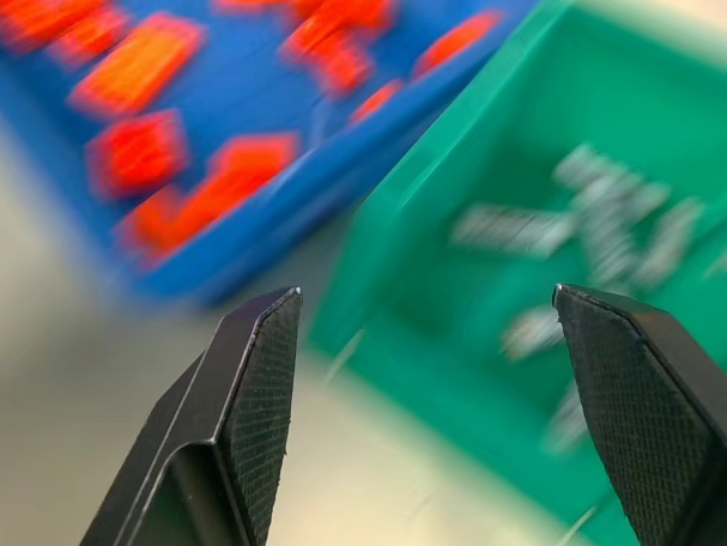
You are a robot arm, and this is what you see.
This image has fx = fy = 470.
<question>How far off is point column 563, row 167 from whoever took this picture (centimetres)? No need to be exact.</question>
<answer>about 22 cm</answer>
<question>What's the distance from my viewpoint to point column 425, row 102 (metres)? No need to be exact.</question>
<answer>about 0.19 m</answer>
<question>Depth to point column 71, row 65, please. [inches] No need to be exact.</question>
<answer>about 10 in</answer>
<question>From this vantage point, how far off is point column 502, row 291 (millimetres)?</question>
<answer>about 205 mm</answer>
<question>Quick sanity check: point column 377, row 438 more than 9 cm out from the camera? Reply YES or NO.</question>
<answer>YES</answer>
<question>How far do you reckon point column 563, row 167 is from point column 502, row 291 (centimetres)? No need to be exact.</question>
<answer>about 7 cm</answer>
